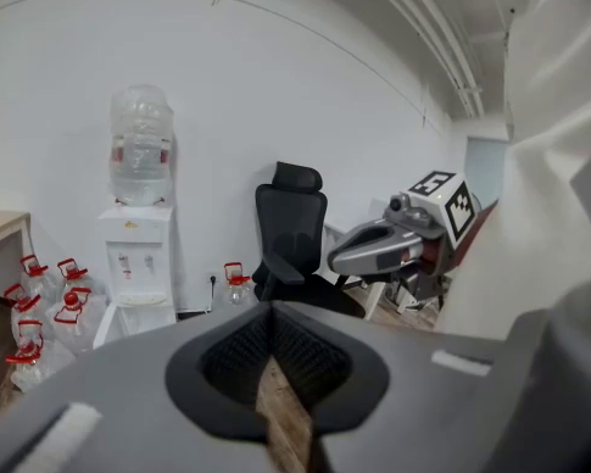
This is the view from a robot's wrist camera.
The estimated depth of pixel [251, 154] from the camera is 98.7 cm.
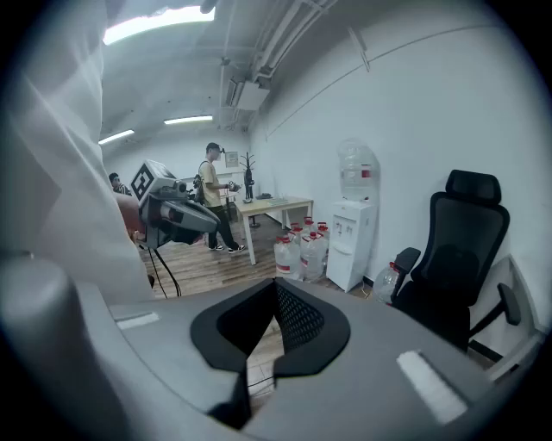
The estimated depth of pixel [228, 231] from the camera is 207.9 cm.
